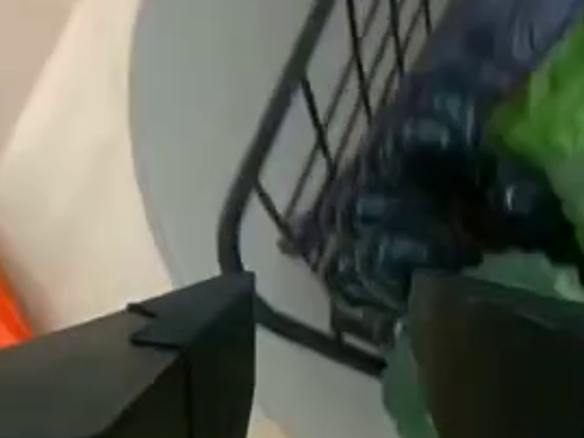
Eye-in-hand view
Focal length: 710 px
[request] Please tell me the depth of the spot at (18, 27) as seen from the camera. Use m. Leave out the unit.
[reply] 0.323
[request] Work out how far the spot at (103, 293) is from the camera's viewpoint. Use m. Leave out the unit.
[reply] 0.294
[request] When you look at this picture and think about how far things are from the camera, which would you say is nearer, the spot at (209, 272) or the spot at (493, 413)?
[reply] spot at (493, 413)
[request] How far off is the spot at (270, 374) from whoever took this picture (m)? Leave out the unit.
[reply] 0.288
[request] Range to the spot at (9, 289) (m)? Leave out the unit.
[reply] 0.292
